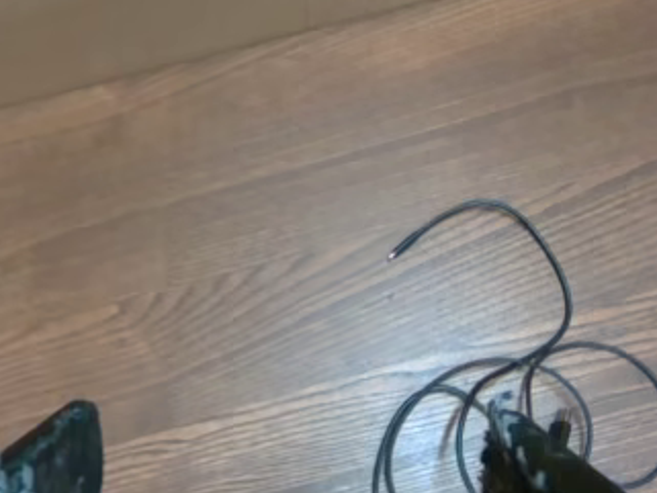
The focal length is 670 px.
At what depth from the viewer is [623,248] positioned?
0.618 meters

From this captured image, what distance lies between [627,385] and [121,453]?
425 millimetres

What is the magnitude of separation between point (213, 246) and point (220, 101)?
0.167 meters

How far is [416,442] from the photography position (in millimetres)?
558

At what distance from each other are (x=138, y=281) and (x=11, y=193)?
0.173m

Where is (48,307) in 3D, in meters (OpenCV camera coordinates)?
(-0.261, 0.057, 0.611)

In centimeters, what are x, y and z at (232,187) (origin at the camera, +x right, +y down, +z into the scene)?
(-9.6, -5.9, 65.4)

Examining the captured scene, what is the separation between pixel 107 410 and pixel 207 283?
139 mm

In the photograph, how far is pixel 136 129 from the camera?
684mm

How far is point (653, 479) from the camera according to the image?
21.37 inches

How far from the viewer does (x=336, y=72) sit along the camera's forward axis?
2.311ft

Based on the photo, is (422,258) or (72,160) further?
(72,160)

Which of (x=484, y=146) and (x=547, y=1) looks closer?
(x=484, y=146)

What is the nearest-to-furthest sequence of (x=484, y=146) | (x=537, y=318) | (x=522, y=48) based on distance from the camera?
(x=537, y=318) < (x=484, y=146) < (x=522, y=48)

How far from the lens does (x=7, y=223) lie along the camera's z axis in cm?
64.6

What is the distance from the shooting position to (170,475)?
0.553 metres

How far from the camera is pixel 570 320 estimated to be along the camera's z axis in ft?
1.943

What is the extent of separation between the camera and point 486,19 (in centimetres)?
72.5

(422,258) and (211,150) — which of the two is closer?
(422,258)

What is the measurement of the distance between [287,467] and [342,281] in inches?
6.56

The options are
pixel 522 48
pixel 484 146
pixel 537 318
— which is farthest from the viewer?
pixel 522 48

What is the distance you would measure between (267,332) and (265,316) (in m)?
0.015

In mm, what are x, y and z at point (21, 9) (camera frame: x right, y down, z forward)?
(-286, -221, 594)
